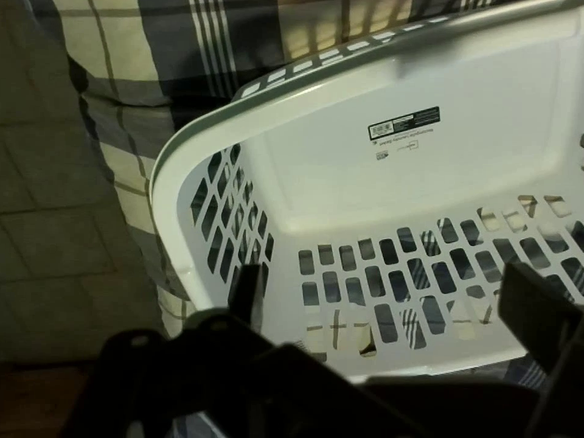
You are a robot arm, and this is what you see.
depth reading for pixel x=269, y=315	63.0 cm
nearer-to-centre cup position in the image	No nearer-to-centre cup visible
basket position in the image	x=468, y=146
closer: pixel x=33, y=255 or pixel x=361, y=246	Pixel x=361, y=246
